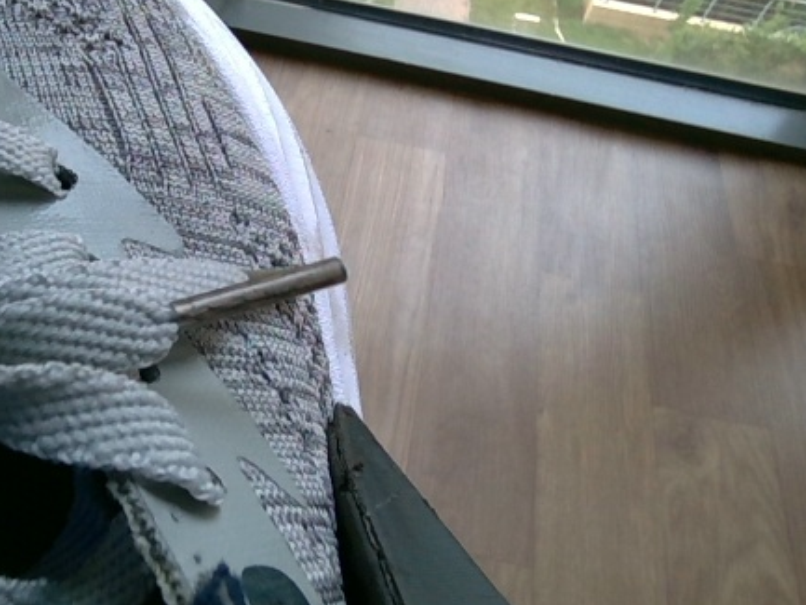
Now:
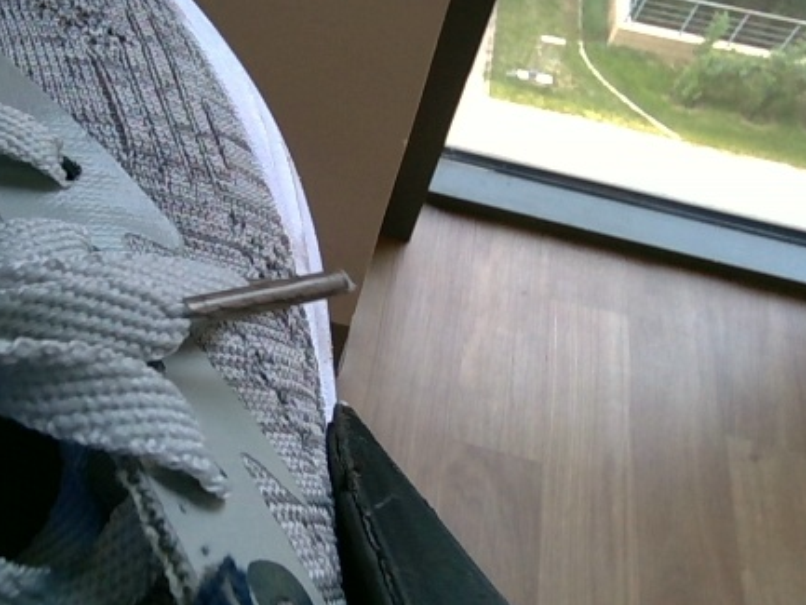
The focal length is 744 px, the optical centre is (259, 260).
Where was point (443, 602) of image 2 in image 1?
on the gripper
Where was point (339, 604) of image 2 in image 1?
on the gripper
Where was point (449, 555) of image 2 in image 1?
on the gripper
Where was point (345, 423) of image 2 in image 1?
on the gripper
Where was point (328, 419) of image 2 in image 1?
on the gripper
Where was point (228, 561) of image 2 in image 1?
on the gripper
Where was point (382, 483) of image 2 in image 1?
on the gripper
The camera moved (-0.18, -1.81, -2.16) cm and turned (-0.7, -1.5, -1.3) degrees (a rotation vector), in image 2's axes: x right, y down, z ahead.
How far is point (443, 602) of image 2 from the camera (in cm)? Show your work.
Match in image 1: it moves with the camera, so can't triangulate
Depth: about 6.5 cm
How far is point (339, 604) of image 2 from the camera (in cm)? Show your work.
Match in image 1: it moves with the camera, so can't triangulate
Depth: about 7.2 cm
